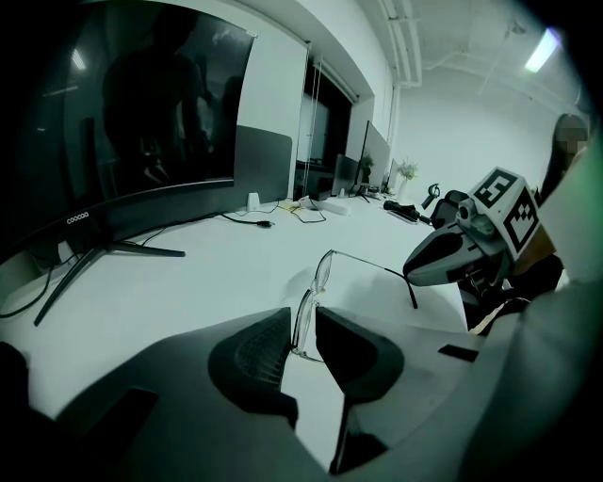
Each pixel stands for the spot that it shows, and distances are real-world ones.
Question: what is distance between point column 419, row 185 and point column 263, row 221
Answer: 109.9 inches

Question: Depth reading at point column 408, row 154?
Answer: 75.5 inches

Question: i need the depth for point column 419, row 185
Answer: 77.1 inches

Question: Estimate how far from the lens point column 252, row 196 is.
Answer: 17.4 inches

